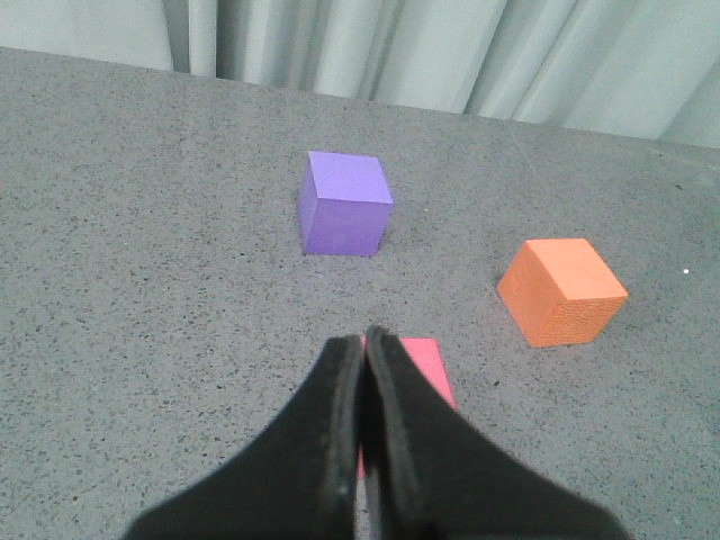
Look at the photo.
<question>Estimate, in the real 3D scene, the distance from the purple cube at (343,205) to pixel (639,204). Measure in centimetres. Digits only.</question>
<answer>40.1</answer>
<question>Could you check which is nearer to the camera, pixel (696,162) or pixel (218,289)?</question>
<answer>pixel (218,289)</answer>
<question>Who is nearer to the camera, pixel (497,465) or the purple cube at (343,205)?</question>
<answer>pixel (497,465)</answer>
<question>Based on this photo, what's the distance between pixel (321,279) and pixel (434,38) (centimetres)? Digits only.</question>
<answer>35.3</answer>
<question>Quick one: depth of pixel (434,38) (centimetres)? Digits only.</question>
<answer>63.7</answer>
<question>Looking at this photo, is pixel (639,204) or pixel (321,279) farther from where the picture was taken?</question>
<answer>pixel (639,204)</answer>
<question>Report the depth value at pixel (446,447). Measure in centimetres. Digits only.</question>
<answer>7.5</answer>
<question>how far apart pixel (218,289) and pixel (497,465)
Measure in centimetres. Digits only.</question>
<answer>35.2</answer>
